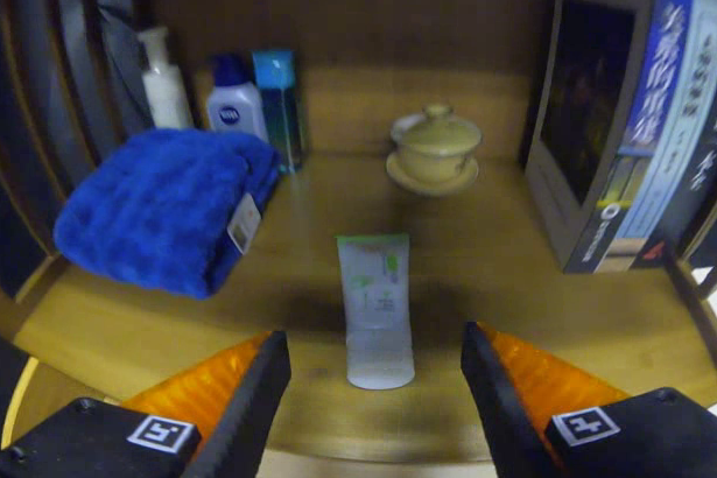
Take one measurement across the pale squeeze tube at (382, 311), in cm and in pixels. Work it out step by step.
True span ~ 4.3 cm
Edges: (344, 313), (410, 311)
Span in the image = sqrt((410 - 344)**2 + (313 - 311)**2) = 66 px
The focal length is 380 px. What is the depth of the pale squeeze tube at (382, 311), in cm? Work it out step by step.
Depth = focal length * true span / span in the image = 380 * 4.3 / 66 = 24.8 cm
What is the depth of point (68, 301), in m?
0.231
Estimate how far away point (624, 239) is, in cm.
24.6
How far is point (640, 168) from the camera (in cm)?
20.6
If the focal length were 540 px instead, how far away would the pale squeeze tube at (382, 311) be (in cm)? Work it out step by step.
Depth = focal length * true span / span in the image = 540 * 4.3 / 66 = 35.2 cm
